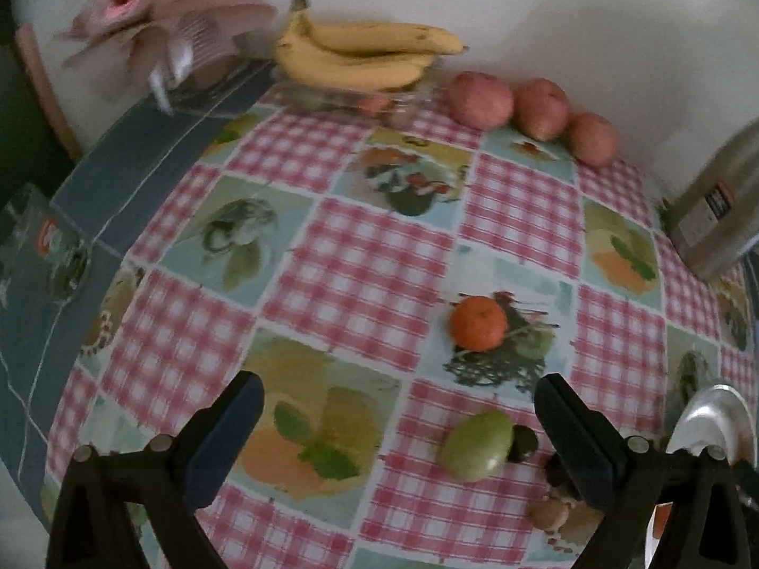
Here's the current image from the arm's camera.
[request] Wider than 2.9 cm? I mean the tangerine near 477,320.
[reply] yes
